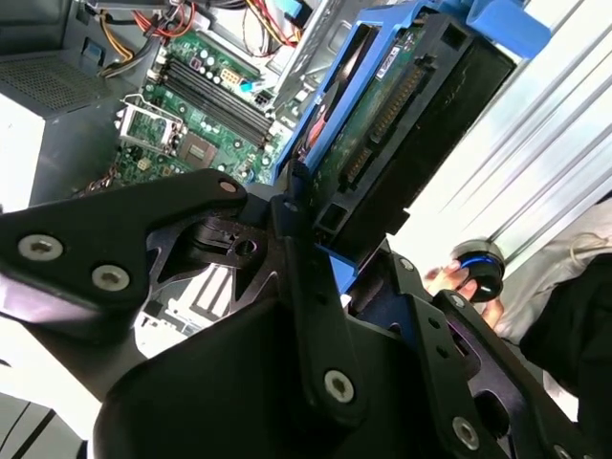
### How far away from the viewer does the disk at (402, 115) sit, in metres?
~0.11 m.

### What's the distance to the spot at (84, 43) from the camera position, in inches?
~17 in.

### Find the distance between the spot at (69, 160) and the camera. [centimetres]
~39 cm.

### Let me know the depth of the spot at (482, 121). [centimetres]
~41 cm.

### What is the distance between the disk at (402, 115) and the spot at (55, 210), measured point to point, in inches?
~3 in.

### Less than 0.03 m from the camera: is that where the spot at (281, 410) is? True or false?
False.

